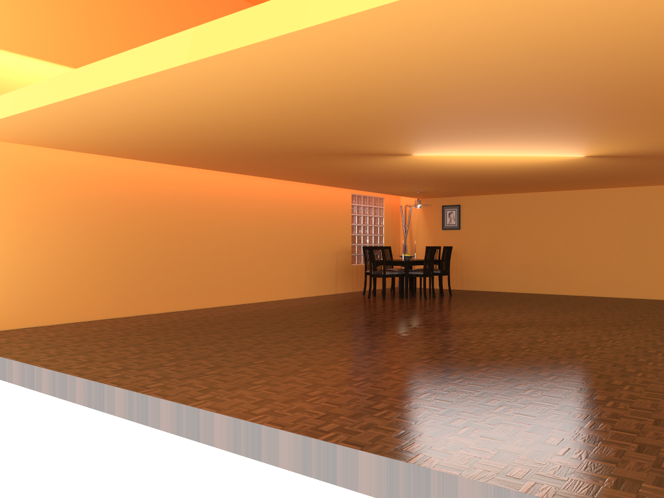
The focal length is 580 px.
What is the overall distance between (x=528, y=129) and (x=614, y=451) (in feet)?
9.42

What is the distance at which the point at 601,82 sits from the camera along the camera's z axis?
126 inches

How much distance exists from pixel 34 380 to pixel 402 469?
2828 mm

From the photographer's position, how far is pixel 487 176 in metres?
7.55

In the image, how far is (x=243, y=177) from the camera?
7940 millimetres

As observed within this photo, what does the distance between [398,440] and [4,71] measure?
5202 mm

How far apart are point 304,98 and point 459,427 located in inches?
84.1

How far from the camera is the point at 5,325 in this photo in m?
5.47

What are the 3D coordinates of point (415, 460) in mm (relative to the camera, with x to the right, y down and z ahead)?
(313, 789, 2143)

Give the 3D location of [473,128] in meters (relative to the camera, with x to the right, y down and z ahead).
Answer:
(1.09, -0.93, 4.45)

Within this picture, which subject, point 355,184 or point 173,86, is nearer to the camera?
point 173,86

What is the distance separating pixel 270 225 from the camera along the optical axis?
838 cm

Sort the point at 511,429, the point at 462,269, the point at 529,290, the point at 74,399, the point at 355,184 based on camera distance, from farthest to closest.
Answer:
the point at 462,269
the point at 529,290
the point at 355,184
the point at 74,399
the point at 511,429

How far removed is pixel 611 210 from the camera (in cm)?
903

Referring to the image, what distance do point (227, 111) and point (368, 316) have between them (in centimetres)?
333

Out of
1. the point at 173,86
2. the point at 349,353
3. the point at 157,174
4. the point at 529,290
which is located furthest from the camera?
the point at 529,290

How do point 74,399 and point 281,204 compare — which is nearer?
point 74,399

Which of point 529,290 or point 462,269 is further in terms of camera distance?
point 462,269

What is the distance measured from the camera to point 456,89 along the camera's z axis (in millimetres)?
3360

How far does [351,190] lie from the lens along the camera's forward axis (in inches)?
394

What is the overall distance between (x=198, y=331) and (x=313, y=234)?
4.03m

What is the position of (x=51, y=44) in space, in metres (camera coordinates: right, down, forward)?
(-2.83, -2.07, 5.81)

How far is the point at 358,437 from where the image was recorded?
240 centimetres
